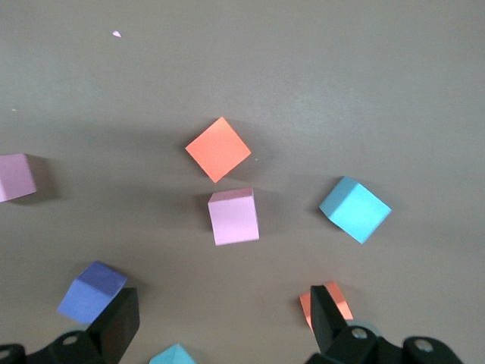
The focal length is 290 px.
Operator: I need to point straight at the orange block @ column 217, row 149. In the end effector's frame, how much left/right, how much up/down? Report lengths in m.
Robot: It's 0.02 m to the left and 0.08 m up in the gripper's frame.
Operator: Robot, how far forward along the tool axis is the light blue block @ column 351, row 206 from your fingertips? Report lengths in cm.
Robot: Something like 22 cm.
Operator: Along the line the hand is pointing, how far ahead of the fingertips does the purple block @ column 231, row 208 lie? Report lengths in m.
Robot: Estimated 0.22 m.
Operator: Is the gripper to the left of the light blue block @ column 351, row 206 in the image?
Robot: Yes.
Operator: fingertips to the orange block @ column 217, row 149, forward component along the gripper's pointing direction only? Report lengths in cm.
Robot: Approx. 22 cm.
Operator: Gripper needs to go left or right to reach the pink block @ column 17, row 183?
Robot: Hmm, left.
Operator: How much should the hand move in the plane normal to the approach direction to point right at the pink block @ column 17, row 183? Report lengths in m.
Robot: To center the pink block @ column 17, row 183 on the tool axis, the gripper moves 0.31 m to the left and 0.03 m up.
